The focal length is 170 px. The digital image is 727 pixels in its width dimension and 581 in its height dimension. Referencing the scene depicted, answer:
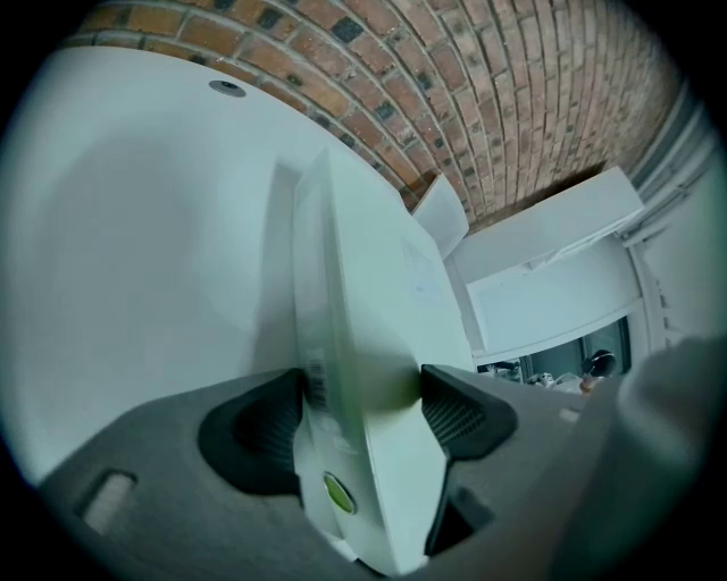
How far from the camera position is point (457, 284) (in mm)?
845

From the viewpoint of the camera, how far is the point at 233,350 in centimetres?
7.8

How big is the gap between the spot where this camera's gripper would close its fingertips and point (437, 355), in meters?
0.05

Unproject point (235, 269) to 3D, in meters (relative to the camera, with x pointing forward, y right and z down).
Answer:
(0.094, -0.081, -0.011)

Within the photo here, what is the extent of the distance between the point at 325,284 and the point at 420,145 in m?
0.51

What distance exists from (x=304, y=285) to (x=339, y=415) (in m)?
0.07

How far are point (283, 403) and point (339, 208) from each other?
10.7 cm

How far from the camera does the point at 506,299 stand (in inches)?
60.41

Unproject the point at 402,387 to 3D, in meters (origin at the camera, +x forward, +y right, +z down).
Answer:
(0.084, 0.021, 0.055)

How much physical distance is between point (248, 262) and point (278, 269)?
23mm

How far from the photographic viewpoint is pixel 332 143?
10.70 inches

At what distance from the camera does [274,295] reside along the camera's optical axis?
10.9 centimetres

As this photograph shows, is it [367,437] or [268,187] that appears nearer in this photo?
[367,437]

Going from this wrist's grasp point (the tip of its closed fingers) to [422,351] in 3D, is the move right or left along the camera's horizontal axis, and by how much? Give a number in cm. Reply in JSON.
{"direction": "right", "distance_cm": 3.0}

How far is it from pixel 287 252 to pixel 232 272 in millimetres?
47

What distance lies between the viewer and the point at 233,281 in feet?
0.30

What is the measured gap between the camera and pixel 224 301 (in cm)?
8.3

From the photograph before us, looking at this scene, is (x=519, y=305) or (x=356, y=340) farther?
(x=519, y=305)

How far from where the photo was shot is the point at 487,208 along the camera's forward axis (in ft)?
2.33

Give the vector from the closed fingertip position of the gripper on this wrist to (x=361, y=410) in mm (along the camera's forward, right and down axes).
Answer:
(-45, -9, 0)

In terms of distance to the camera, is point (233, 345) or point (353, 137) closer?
point (233, 345)

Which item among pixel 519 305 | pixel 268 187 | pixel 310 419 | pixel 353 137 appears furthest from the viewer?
pixel 519 305

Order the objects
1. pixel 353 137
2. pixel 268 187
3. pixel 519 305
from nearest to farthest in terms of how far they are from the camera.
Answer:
pixel 268 187 → pixel 353 137 → pixel 519 305

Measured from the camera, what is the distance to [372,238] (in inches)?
4.22

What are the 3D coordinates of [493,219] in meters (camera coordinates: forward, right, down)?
(0.772, 0.713, -0.369)

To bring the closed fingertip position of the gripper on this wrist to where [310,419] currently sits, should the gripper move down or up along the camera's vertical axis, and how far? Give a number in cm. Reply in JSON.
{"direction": "down", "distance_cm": 2.2}

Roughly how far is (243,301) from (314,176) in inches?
3.89
